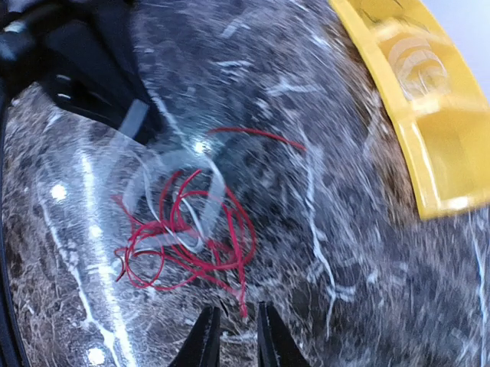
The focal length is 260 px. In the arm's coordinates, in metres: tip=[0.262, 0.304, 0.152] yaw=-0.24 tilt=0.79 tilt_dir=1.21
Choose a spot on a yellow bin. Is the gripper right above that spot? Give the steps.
Yellow bin: at (436, 103)
Where the gripper would land: (221, 292)
Offset right in the image: about 0.238 m
Offset up in the image: about 0.184 m
Image right, in the arm's axes = (cos(yaw), sin(yaw)) = (cos(-0.24), sin(-0.24)) = (0.971, -0.238)
Image up, in the arm's axes = (-sin(yaw), cos(yaw)) = (0.238, 0.971)
Move = offset right * image right + offset up * image up = 0.238 * (0.971, -0.238) + 0.184 * (0.238, 0.971) = (0.275, 0.122) m
New position = tip + move = (0.262, 0.304) + (0.275, 0.122) = (0.537, 0.426) m
Distance to move = sqrt(0.275^2 + 0.122^2) = 0.301 m
Lined up (within 0.02 m)? 0.301 >= 0.02, so no
